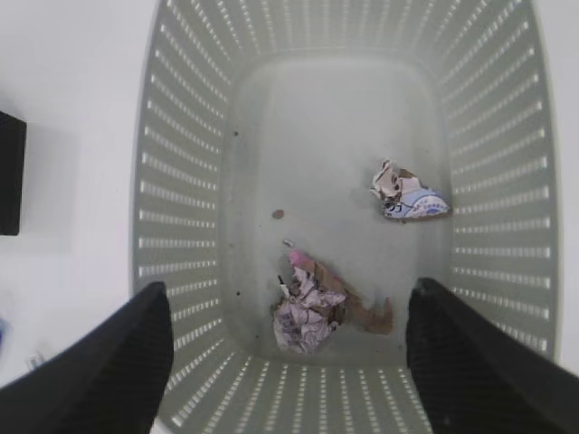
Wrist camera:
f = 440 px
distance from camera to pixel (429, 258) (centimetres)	24.4
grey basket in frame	Y
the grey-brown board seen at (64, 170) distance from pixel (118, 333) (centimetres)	not in frame
